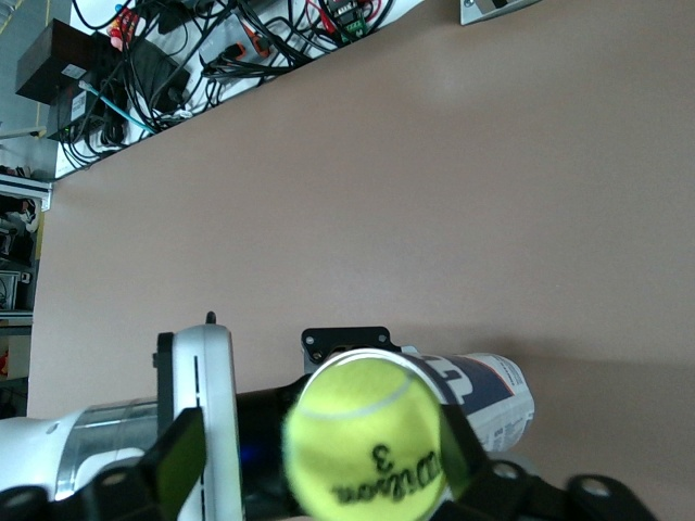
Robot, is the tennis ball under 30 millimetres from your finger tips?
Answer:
yep
